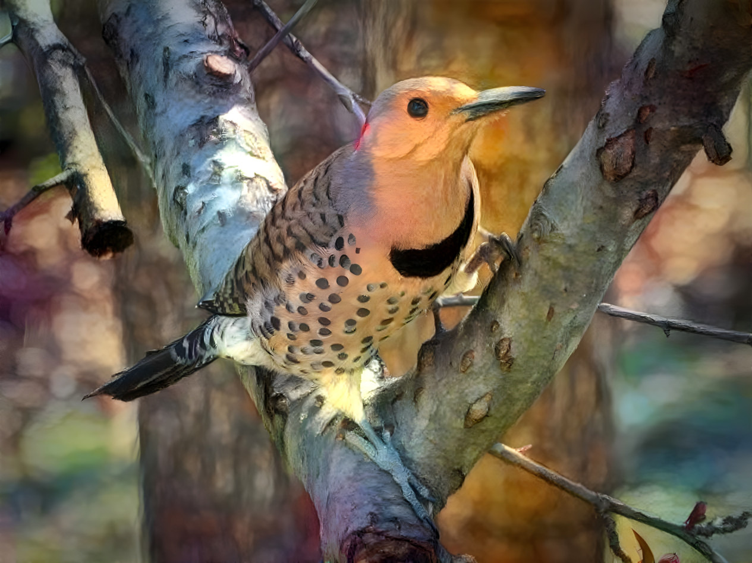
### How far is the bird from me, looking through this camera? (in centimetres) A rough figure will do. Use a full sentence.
In this image, the depth of the bird is roughly 50 centimetres.

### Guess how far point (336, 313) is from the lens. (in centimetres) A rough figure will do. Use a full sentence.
Point (336, 313) is at a depth of 51 centimetres.

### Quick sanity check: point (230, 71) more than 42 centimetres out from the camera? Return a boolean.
true

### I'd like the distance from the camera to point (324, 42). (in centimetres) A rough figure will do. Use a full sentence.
Looking through the camera, point (324, 42) is about 74 centimetres away.

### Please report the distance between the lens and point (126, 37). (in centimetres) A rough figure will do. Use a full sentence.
Point (126, 37) lies at roughly 68 centimetres from the camera.

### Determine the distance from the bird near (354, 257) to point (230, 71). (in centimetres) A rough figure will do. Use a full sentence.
Measured point to point, the bird near (354, 257) and point (230, 71) are 20 centimetres apart.

